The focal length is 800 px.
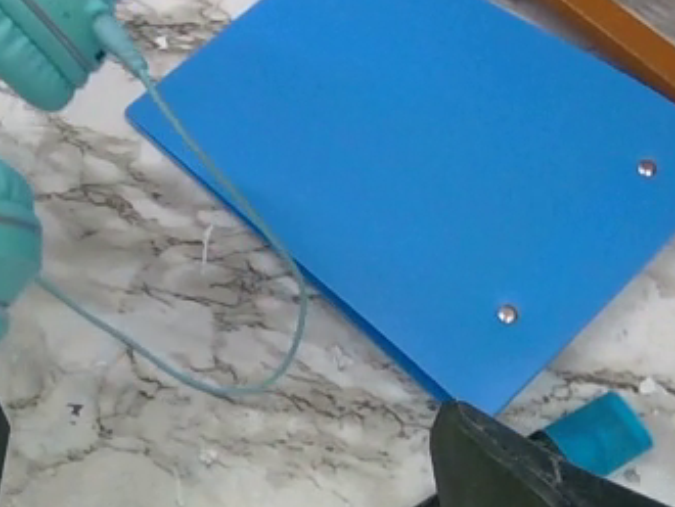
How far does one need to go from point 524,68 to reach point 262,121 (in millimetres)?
121

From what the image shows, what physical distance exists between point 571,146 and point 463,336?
100mm

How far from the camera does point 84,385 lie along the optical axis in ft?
1.098

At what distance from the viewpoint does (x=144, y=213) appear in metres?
0.371

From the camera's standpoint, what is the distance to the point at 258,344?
1.123 ft

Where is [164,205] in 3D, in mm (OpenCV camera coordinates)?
(-81, -22, 373)

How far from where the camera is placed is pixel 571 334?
1.049 feet

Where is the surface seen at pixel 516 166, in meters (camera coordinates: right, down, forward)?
(0.075, -0.036, 0.358)

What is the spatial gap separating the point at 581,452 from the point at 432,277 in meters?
0.089

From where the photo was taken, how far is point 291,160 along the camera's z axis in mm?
372

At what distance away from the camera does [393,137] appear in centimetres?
37.2

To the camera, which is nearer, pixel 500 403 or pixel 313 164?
pixel 500 403

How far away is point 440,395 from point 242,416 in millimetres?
81

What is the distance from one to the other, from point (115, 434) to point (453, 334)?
0.145m

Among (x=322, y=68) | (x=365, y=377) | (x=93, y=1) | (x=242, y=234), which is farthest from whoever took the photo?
(x=322, y=68)

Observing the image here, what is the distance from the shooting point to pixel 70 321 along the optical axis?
34.8 centimetres

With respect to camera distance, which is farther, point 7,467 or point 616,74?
point 616,74

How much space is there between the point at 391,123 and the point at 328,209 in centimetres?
5.2

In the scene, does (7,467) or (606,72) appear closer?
(7,467)

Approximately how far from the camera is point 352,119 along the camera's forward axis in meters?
0.380

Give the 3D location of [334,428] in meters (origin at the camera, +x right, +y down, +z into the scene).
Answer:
(-0.002, 0.072, 0.326)

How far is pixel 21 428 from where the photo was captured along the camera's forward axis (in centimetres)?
32.7

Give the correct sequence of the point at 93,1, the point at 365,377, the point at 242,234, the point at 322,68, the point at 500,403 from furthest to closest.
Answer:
the point at 322,68 > the point at 242,234 > the point at 365,377 > the point at 500,403 > the point at 93,1
